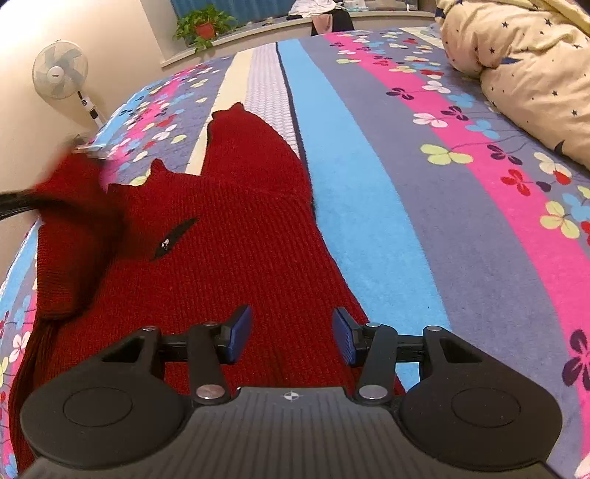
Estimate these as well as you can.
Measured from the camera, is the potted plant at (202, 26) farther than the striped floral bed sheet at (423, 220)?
Yep
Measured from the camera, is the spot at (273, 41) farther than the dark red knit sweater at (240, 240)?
Yep
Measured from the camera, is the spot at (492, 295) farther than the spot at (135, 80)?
Nope
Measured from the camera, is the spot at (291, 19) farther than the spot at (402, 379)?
Yep
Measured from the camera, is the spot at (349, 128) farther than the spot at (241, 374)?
Yep
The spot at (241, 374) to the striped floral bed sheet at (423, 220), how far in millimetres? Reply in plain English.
The distance from the spot at (241, 374) to the striped floral bed sheet at (423, 220) is 233 mm.
